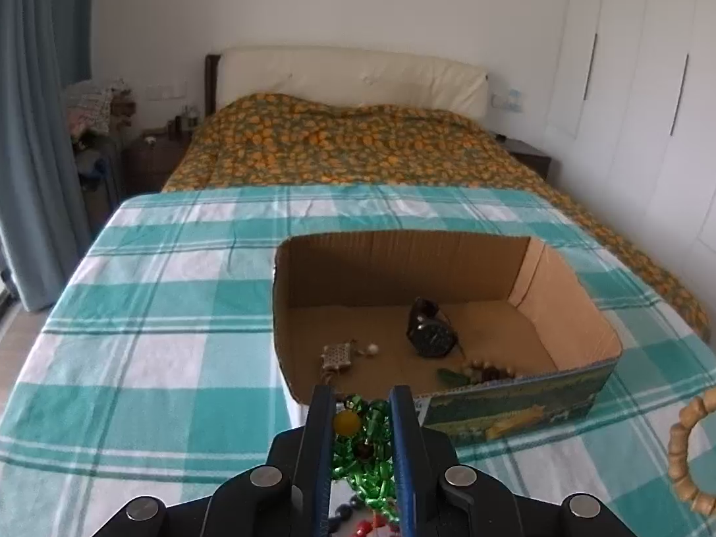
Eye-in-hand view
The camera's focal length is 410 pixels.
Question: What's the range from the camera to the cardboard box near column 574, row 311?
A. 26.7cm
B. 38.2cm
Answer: B. 38.2cm

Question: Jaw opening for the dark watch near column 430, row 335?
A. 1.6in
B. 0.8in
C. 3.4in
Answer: A. 1.6in

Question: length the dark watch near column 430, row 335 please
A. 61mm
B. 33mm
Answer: A. 61mm

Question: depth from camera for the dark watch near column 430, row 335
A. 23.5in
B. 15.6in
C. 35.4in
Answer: B. 15.6in

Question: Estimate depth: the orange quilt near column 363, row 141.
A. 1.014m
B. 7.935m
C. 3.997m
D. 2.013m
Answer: D. 2.013m

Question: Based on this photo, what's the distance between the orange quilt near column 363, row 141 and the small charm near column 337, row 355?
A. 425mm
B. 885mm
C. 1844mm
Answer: C. 1844mm

